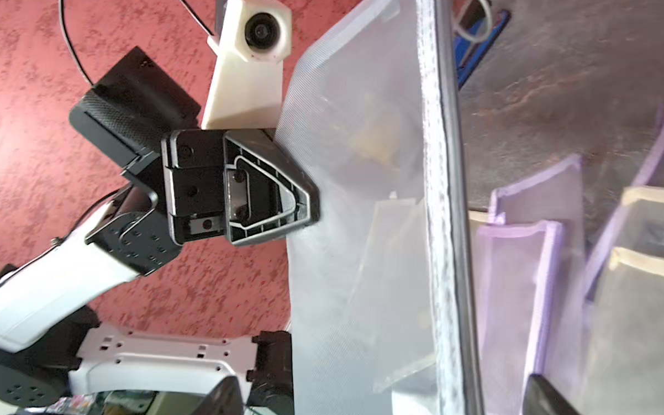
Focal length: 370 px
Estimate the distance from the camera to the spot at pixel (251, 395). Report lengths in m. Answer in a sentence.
The z-distance from the camera to the spot at pixel (251, 395) is 0.480 m.
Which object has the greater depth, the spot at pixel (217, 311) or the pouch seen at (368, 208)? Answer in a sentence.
Of the pair the spot at pixel (217, 311) and the pouch seen at (368, 208), the one farther out is the spot at pixel (217, 311).
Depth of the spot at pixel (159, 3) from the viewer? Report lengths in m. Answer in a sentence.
The distance from the camera to the spot at pixel (159, 3) is 0.657 m.
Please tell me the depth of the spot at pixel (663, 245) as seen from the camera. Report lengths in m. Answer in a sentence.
From the viewpoint of this photo, the spot at pixel (663, 245) is 0.240 m away.
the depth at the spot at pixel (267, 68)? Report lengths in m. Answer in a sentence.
The estimated depth of the spot at pixel (267, 68) from the camera is 0.231 m.
